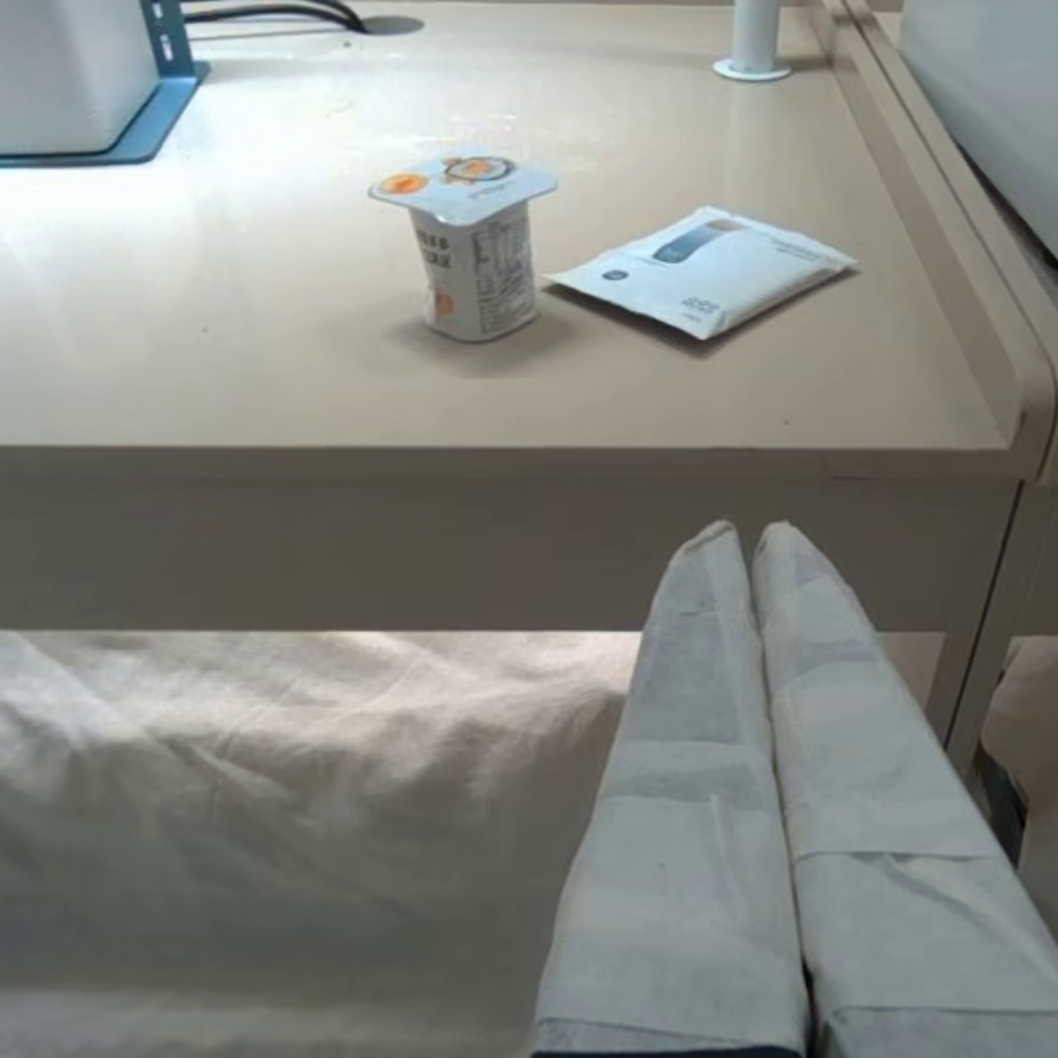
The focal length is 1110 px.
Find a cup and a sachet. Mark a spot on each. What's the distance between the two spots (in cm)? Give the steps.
Cup: at (469, 245), depth ≈ 45.2 cm
Sachet: at (703, 270), depth ≈ 52.6 cm
Difference across the image ≈ 10.0 cm
Depth difference = 52.6 - 45.2 = 7.4 cm
Distance = sqrt(difference across the image^2 + depth difference^2) = sqrt(10.0^2 + 7.4^2) = 12.4 cm
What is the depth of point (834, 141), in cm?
68.0
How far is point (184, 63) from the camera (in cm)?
74.0
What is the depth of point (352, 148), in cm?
66.3
